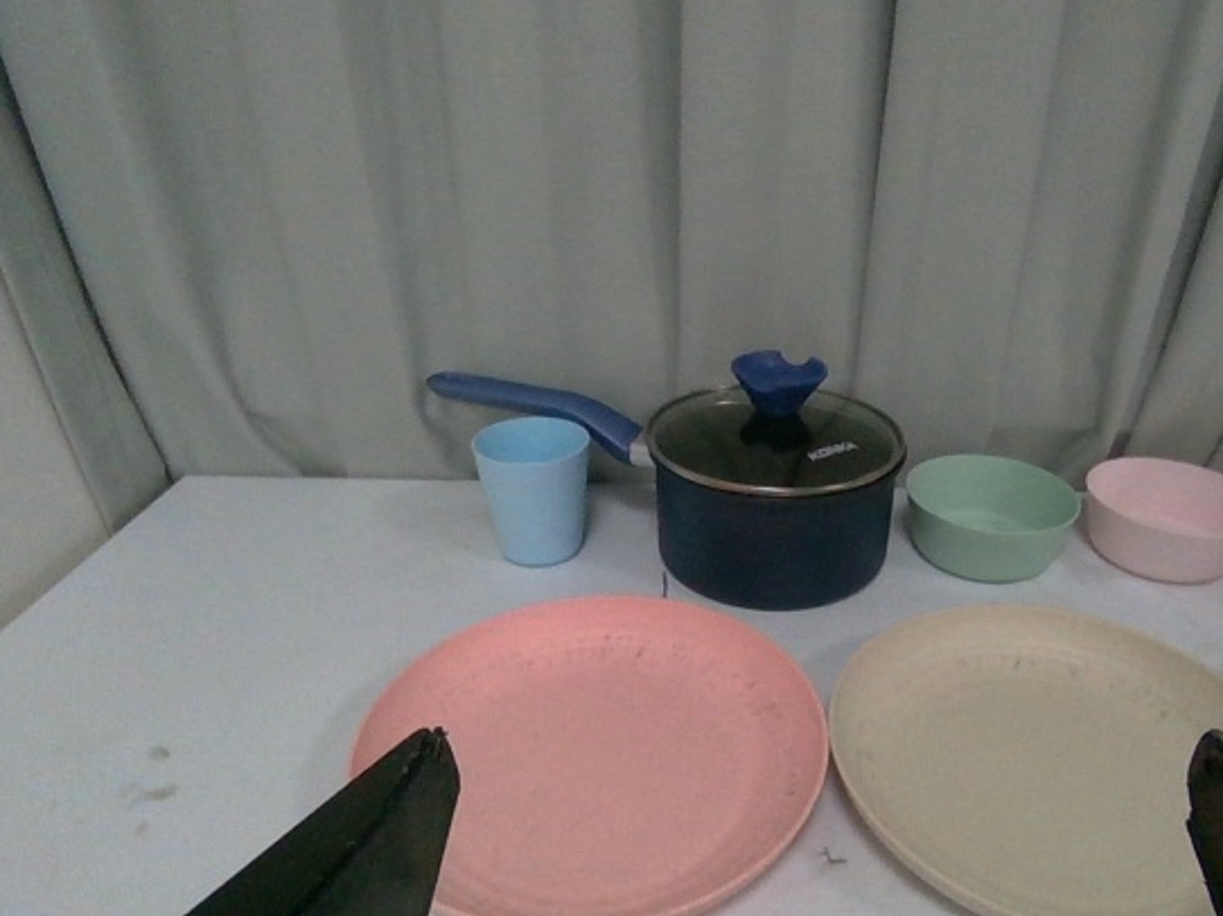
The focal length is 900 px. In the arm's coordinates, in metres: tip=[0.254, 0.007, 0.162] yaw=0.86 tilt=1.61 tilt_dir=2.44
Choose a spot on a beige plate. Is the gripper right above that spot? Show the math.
Beige plate: pixel (1016, 743)
Where the gripper would land: below the image
Offset right in the image ≈ 0.152 m
Offset up in the image ≈ 0.285 m
Image right, in the arm's axes = (cos(yaw), sin(yaw)) = (cos(0.86), sin(0.86)) = (0.652, 0.758)
Image up, in the arm's axes = (-sin(yaw), cos(yaw)) = (-0.758, 0.652)
Move = offset right × image right + offset up × image up = 0.152 × (0.652, 0.758) + 0.285 × (-0.758, 0.652) = (-0.117, 0.301) m
Goal = tip + move = (0.254, 0.007) + (-0.117, 0.301) = (0.137, 0.308) m
Distance to move = √((-0.117)² + 0.301²) = 0.323 m
Lined up (within 0.02 m)? 0.323 ≥ 0.02, so no
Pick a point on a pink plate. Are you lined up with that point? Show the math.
Pink plate: pixel (639, 738)
Where the gripper would land: below the image
Offset right in the image ≈ -0.043 m
Offset up in the image ≈ 0.286 m
Image right, in the arm's axes = (cos(yaw), sin(yaw)) = (cos(0.86), sin(0.86)) = (0.652, 0.758)
Image up, in the arm's axes = (-sin(yaw), cos(yaw)) = (-0.758, 0.652)
Move = offset right × image right + offset up × image up = -0.043 × (0.652, 0.758) + 0.286 × (-0.758, 0.652) = (-0.245, 0.154) m
Goal = tip + move = (0.254, 0.007) + (-0.245, 0.154) = (0.009, 0.161) m
Distance to move = √((-0.245)² + 0.154²) = 0.289 m
Lined up (within 0.02 m)? 0.289 ≥ 0.02, so no
